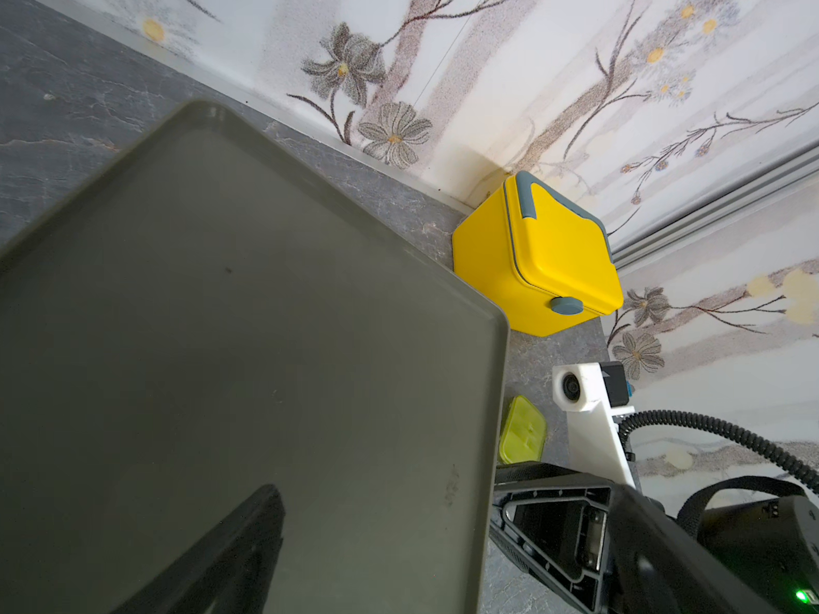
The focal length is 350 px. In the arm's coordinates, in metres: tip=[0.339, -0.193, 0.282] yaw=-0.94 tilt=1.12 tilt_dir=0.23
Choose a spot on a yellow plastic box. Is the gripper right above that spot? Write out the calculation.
Yellow plastic box: pixel (529, 247)
Spot straight below the gripper: (348, 506)
Gap right in the image ~ 0.222 m
Gap up in the image ~ 0.256 m
Image right, in the arm's axes = (cos(yaw), sin(yaw)) = (cos(-0.94), sin(-0.94)) = (0.590, -0.808)
Image up, in the arm's axes = (-sin(yaw), cos(yaw)) = (0.808, 0.590)
Move = gap right * image right + gap up * image up = 0.222 * (0.590, -0.808) + 0.256 * (0.808, 0.590) = (0.338, -0.028) m
New position = tip + move = (0.339, -0.193) + (0.338, -0.028) = (0.677, -0.221) m
Distance to move = sqrt(0.338**2 + (-0.028)**2) = 0.339 m
Lined up (within 0.02 m)? 0.339 >= 0.02, so no
